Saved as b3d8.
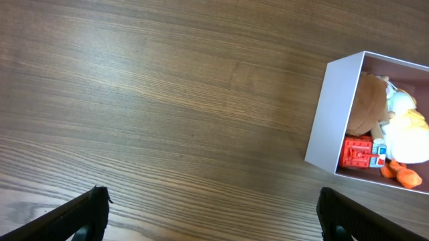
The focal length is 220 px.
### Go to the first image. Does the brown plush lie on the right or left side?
right

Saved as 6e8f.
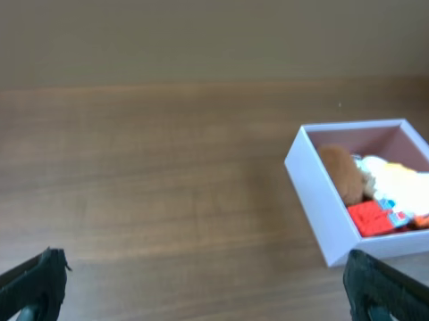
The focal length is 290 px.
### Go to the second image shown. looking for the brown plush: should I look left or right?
right

